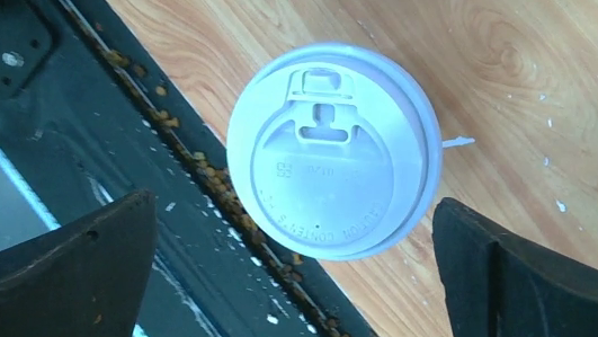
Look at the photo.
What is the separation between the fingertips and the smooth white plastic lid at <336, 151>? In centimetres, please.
4.0 cm
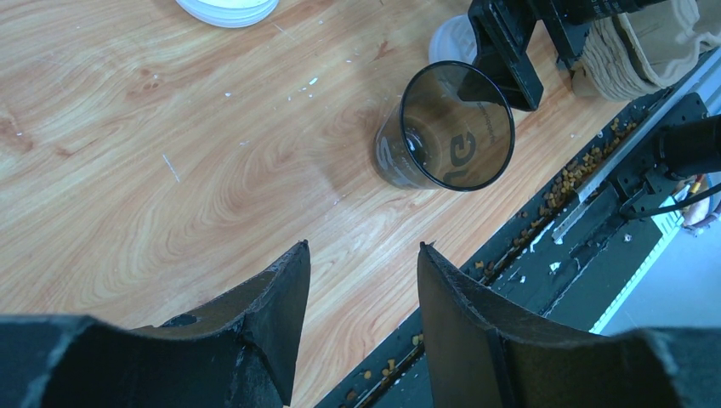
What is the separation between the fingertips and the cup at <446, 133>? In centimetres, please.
19.7 cm
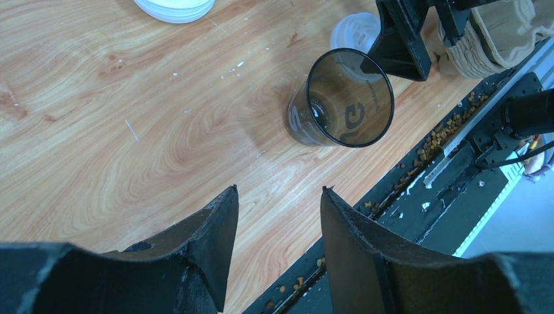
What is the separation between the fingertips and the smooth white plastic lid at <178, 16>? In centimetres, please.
22.5 cm
